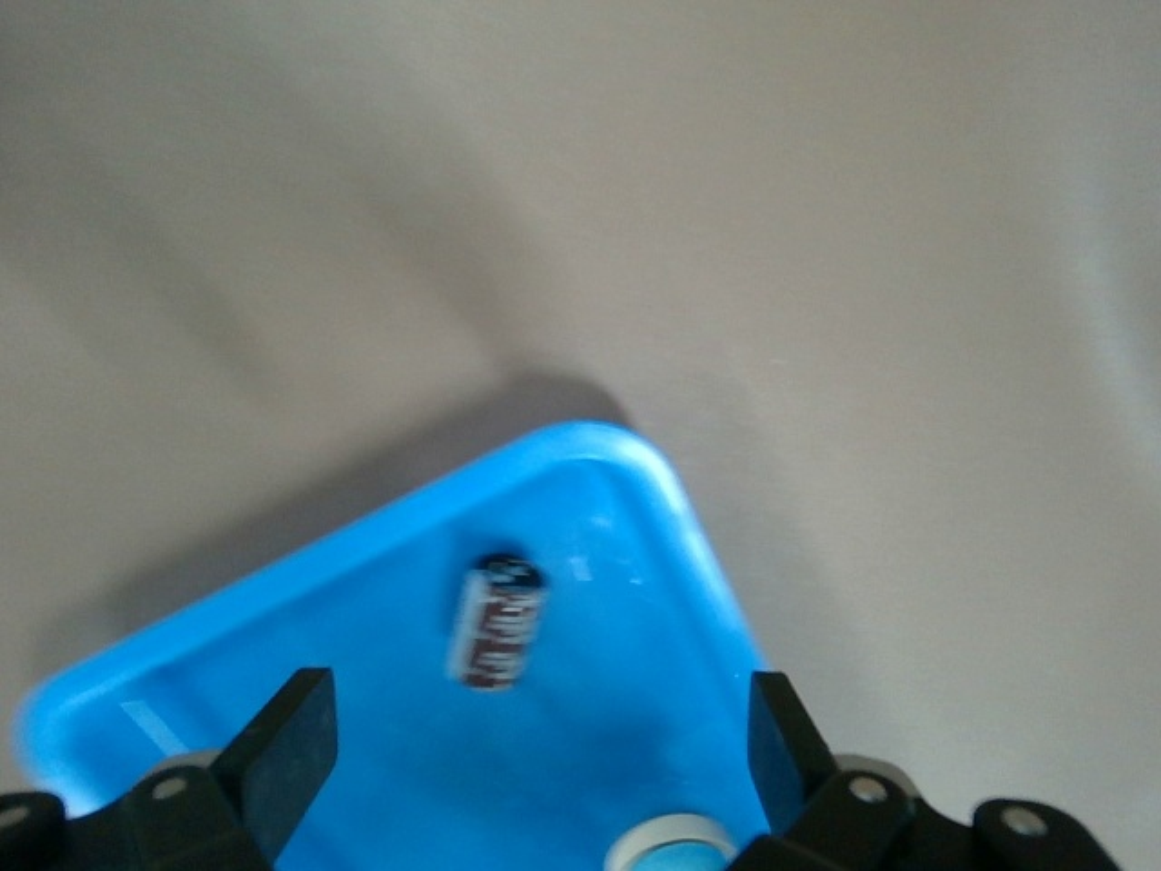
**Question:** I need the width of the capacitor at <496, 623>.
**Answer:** Approximately 0.029 m

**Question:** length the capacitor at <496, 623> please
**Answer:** Approximately 0.052 m

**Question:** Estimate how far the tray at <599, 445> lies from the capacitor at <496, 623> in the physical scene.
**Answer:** Approximately 0.079 m

